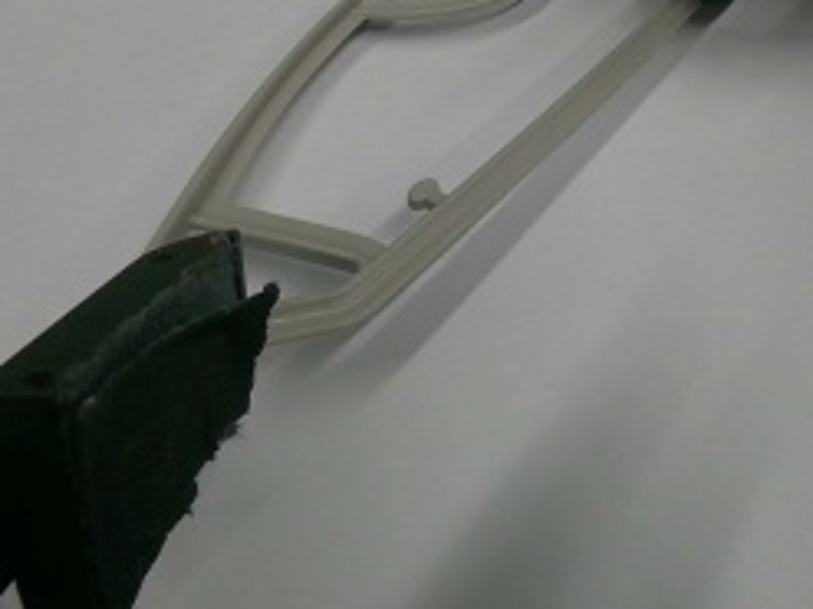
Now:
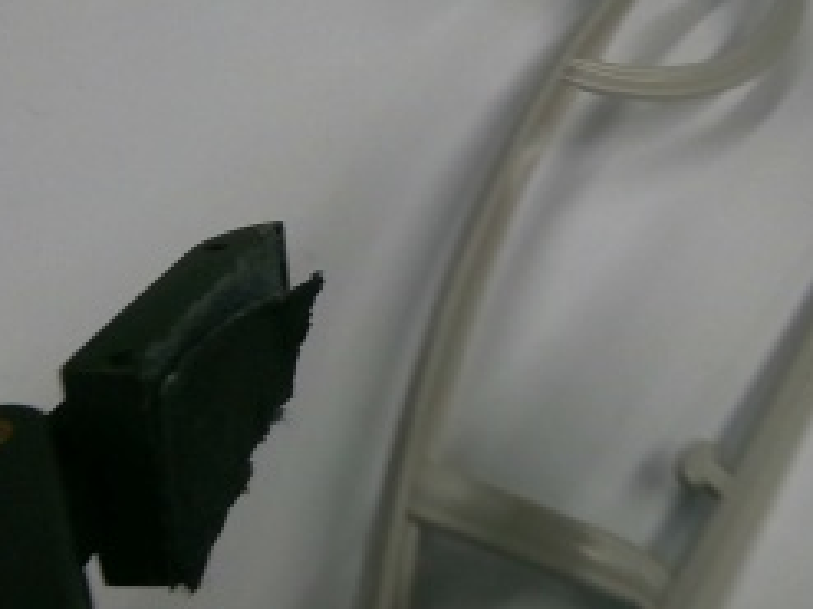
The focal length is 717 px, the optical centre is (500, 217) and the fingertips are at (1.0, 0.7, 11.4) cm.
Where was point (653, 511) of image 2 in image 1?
[381, 217]
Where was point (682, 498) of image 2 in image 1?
[406, 210]
